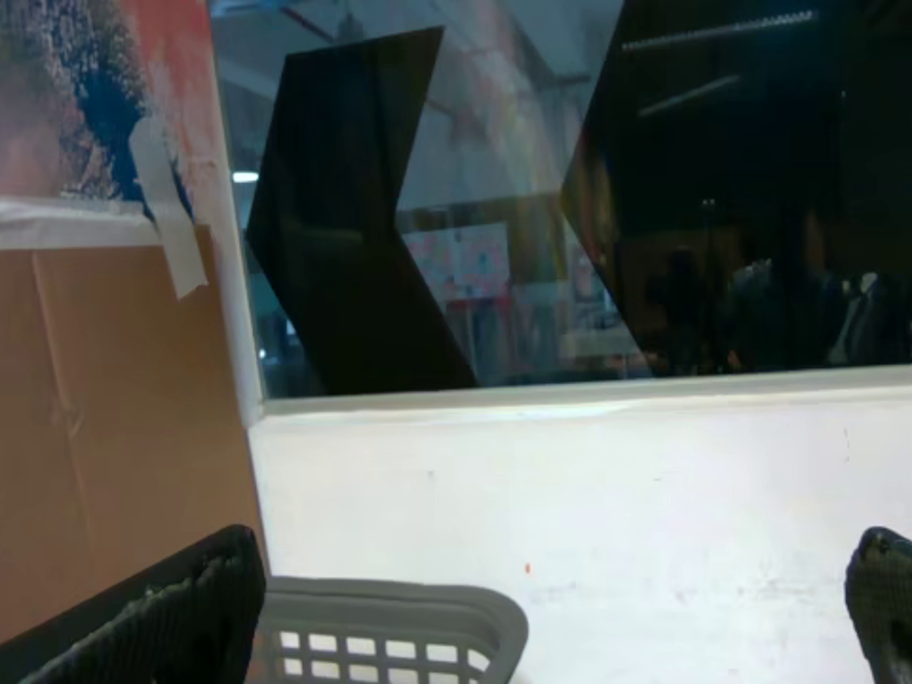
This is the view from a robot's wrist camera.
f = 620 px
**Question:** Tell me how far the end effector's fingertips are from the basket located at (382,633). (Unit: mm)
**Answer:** 433 mm.

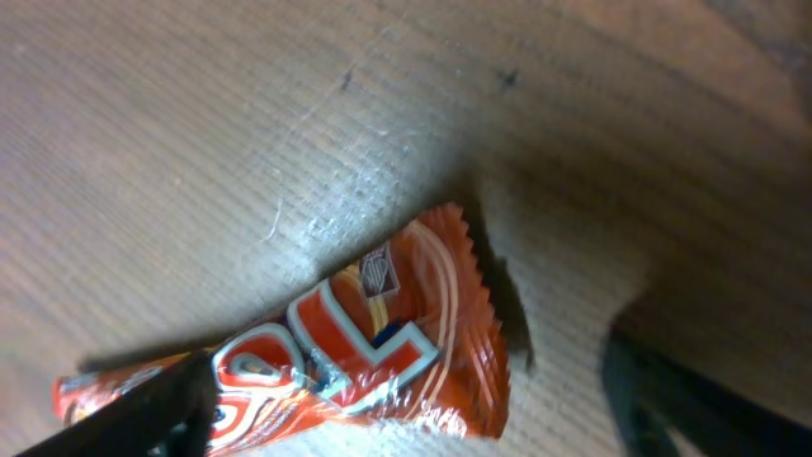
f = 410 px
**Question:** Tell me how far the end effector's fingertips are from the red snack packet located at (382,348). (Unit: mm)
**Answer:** 10 mm.

